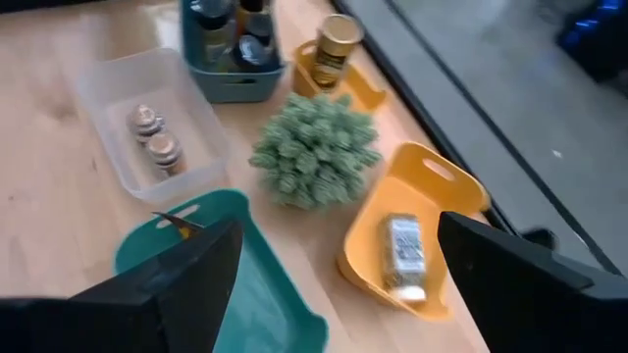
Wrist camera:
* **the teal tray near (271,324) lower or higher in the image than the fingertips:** Lower.
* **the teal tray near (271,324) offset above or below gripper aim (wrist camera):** Down: 24.0 centimeters.
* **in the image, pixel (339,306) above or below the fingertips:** Below.
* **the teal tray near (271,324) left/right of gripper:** Left.
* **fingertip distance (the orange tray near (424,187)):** 40.9 centimeters.
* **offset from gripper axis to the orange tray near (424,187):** Right: 16.1 centimeters, down: 13.1 centimeters.
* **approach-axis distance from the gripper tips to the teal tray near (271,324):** 19.3 centimeters.
